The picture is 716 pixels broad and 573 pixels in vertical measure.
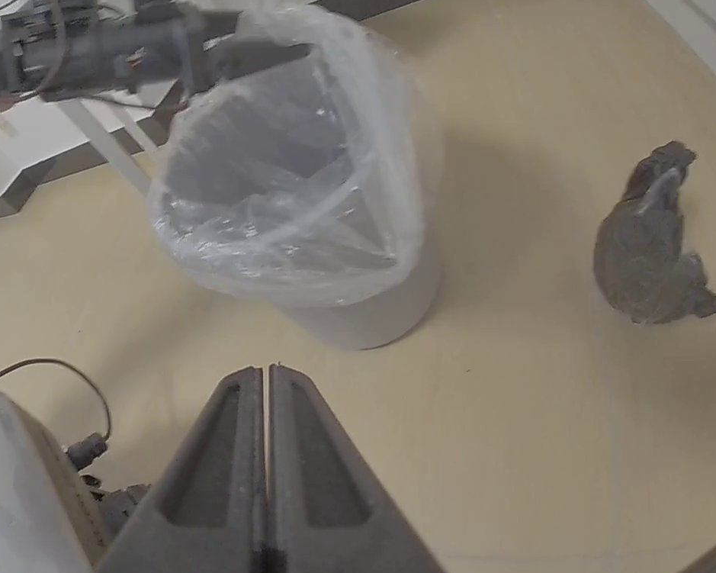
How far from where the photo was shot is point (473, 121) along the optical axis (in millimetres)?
545

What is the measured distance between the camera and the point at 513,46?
1.930ft

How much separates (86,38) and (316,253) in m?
0.221

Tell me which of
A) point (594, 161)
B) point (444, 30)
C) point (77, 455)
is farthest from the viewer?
point (444, 30)

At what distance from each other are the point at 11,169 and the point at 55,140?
37.2 cm

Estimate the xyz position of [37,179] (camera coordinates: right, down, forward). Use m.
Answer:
(-1.191, -0.338, 1.135)

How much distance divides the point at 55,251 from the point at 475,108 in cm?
100.6

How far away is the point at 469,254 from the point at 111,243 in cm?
70.2

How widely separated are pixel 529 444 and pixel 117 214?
0.877 metres

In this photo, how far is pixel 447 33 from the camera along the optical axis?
67.6 cm

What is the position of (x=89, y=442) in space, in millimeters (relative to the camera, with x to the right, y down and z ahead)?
(-279, 191, 376)

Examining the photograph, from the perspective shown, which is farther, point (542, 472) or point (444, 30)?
point (444, 30)

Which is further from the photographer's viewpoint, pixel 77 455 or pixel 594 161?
pixel 594 161

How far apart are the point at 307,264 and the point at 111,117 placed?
95.1 cm

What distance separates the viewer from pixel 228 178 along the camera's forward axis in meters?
0.326

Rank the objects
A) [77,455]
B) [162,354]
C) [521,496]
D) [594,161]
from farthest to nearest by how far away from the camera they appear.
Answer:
[162,354]
[594,161]
[77,455]
[521,496]

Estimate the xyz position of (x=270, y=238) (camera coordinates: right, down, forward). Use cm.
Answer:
(-5.2, -2.8, 23.4)

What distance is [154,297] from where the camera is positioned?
60.1 centimetres

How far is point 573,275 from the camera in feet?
1.302

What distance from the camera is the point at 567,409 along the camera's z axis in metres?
0.346

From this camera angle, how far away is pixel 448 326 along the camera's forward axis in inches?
16.64

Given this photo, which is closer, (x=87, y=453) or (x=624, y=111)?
(x=87, y=453)

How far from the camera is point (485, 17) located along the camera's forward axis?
25.95 inches
